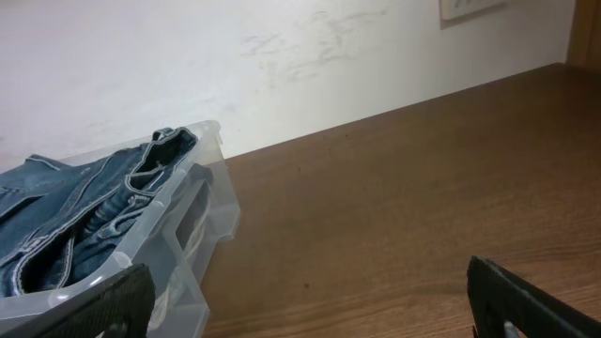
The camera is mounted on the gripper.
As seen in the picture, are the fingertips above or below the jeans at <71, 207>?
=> below
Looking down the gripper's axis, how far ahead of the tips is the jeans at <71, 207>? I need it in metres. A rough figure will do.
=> approximately 0.20 metres
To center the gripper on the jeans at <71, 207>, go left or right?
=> left
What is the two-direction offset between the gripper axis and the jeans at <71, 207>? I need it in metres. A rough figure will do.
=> left: 0.24 metres, then down: 0.10 metres
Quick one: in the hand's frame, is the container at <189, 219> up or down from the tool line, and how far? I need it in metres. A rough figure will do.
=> down: 0.11 metres
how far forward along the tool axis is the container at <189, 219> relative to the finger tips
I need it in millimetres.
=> approximately 200 millimetres
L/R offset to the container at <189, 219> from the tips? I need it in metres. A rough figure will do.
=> left: 0.12 metres
